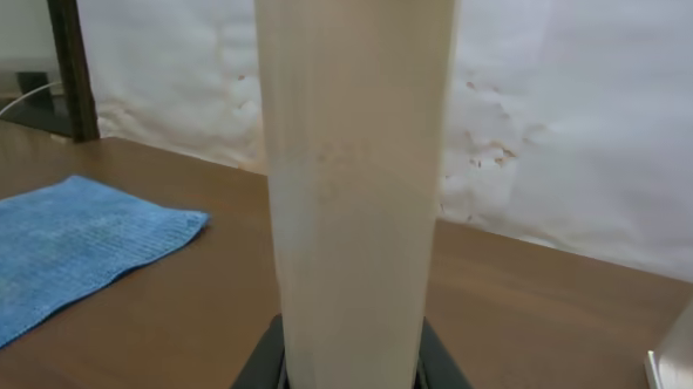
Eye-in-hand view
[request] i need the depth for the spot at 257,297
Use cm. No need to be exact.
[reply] 36 cm, roughly.
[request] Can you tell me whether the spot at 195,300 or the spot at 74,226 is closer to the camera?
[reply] The spot at 195,300, by the look of it.
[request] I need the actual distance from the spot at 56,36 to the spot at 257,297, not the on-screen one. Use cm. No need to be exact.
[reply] About 83 cm.
